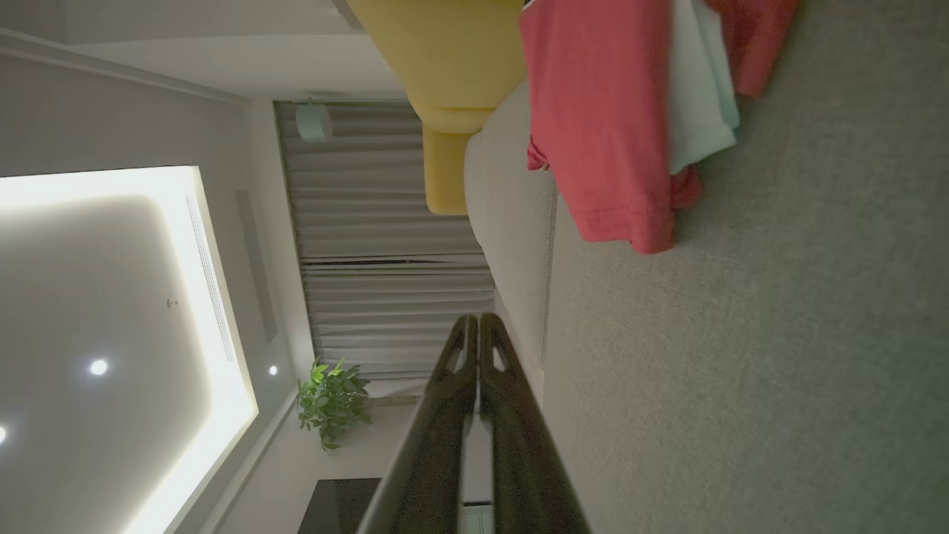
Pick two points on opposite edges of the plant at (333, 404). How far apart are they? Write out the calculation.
Actual size ≈ 58.7 cm
Endpoints: (297, 407), (363, 403)
Size in pixels = √((363 − 297)² + (407 − 403)²) = 66 px
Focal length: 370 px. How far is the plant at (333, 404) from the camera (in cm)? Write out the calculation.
Depth = focal length × actual size / size in pixels = 370 × 58.7 / 66 = 329.1 cm
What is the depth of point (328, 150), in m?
3.424
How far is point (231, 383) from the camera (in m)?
3.155
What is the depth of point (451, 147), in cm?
262.0
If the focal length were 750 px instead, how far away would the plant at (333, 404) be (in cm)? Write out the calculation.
Depth = focal length × actual size / size in pixels = 750 × 58.7 / 66 = 667.0 cm
